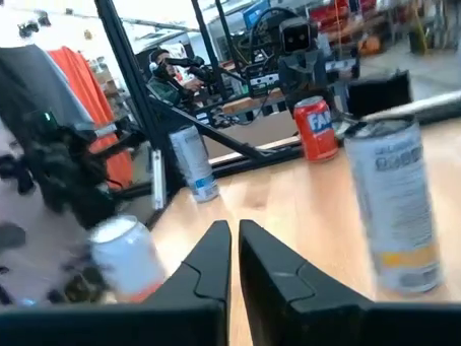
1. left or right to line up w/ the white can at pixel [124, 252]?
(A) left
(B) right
(A) left
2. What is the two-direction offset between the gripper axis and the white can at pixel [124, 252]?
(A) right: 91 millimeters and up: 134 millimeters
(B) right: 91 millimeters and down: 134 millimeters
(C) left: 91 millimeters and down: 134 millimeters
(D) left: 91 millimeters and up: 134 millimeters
(C) left: 91 millimeters and down: 134 millimeters
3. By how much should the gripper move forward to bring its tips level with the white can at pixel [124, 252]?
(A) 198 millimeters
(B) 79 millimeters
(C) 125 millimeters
(A) 198 millimeters
